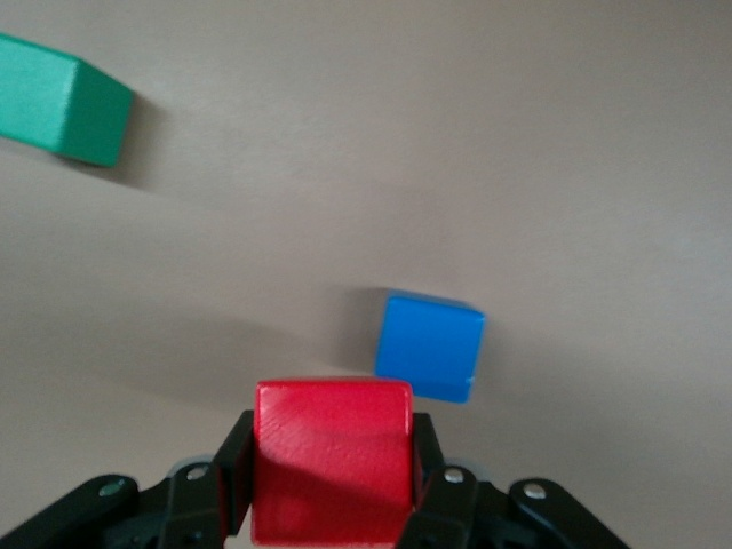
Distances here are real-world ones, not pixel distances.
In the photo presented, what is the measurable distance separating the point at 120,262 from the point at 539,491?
10.48 inches

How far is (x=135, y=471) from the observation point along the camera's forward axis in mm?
285

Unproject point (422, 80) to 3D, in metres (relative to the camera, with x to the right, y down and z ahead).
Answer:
(0.032, -0.117, 0.263)

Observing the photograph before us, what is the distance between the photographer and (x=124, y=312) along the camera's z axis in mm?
277

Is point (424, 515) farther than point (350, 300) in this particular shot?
No

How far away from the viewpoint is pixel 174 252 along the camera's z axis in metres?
0.274

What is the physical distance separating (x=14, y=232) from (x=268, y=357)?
177 millimetres

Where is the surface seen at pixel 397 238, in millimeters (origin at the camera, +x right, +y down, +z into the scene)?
(17, -23, 270)

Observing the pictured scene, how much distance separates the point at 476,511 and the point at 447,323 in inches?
4.85

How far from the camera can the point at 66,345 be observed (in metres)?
0.279

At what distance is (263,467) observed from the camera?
13.9 centimetres

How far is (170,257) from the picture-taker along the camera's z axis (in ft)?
0.899

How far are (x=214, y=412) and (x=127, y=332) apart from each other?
0.245ft

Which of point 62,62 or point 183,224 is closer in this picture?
point 62,62

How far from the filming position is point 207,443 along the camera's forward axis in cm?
28.2

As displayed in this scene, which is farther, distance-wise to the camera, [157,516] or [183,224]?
[183,224]

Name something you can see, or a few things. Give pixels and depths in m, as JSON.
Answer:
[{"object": "red block", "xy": [332, 459], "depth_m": 0.142}, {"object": "blue block", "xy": [429, 347], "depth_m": 0.227}]

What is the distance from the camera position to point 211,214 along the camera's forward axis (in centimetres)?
27.2
